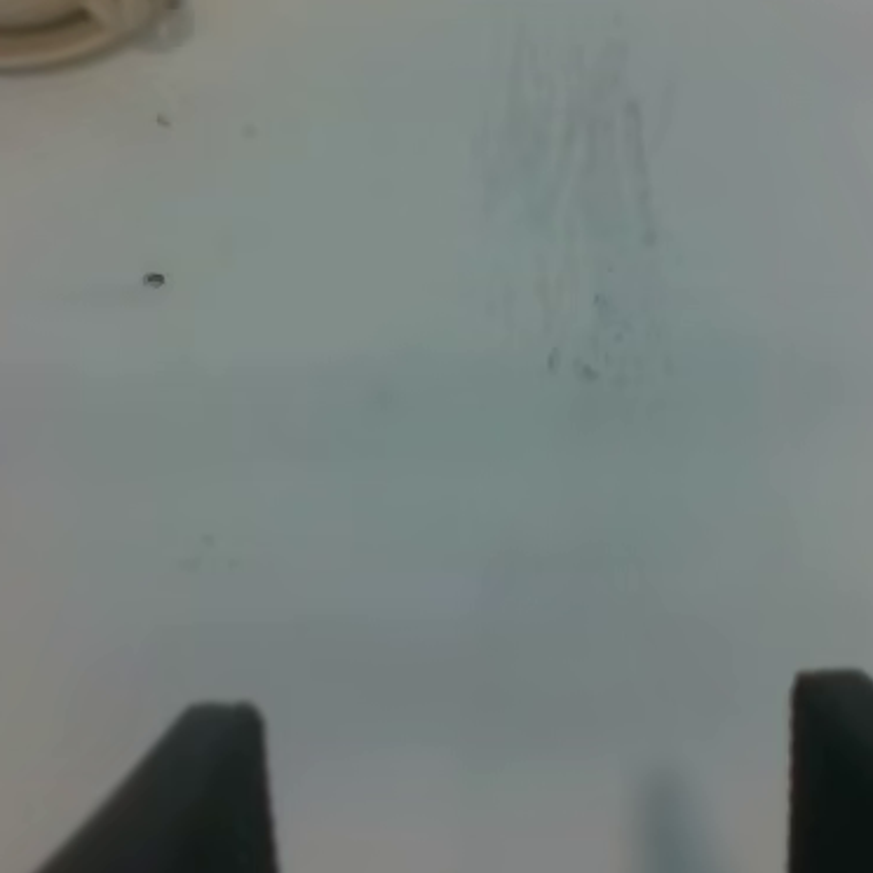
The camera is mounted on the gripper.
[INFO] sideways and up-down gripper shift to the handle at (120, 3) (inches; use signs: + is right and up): -4.3, 0.1
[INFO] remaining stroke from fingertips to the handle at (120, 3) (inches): 16.5
